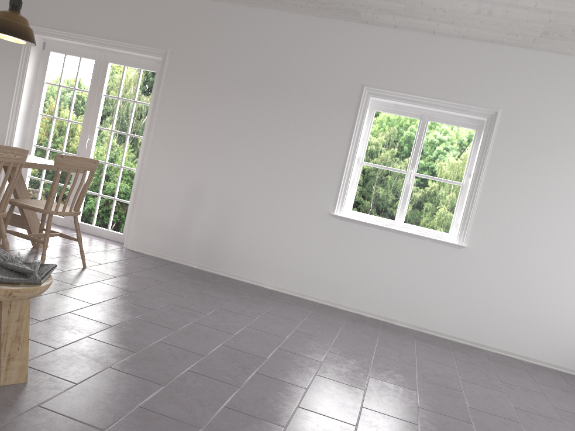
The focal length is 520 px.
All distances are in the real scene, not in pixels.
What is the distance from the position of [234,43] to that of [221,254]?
209 centimetres

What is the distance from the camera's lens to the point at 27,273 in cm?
208

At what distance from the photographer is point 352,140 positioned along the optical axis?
485 centimetres

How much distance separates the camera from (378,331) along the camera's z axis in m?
4.40

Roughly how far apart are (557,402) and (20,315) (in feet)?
11.3

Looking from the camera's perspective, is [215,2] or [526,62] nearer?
[526,62]

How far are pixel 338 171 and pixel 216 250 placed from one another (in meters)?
1.45

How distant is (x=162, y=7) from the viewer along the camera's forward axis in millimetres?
5272

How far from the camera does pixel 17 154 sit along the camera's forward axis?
3291mm

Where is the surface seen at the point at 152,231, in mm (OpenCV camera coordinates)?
(-1388, 163, 5347)

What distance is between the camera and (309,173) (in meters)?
4.96

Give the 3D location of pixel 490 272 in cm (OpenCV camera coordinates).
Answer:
(180, 50, 460)

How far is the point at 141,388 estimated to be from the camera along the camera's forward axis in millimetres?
2392

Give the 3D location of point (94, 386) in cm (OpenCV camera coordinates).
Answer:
(-86, 76, 231)

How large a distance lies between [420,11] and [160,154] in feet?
9.26

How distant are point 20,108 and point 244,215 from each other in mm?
2862

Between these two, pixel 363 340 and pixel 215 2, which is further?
pixel 215 2

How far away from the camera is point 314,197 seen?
4.95 metres

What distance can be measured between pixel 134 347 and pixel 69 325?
42cm

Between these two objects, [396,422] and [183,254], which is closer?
[396,422]

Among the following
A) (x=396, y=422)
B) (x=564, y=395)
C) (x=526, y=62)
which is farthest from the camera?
(x=526, y=62)

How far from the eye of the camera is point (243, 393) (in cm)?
259

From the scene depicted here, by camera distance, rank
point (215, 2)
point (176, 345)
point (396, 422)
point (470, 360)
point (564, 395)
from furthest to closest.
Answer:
1. point (215, 2)
2. point (470, 360)
3. point (564, 395)
4. point (176, 345)
5. point (396, 422)
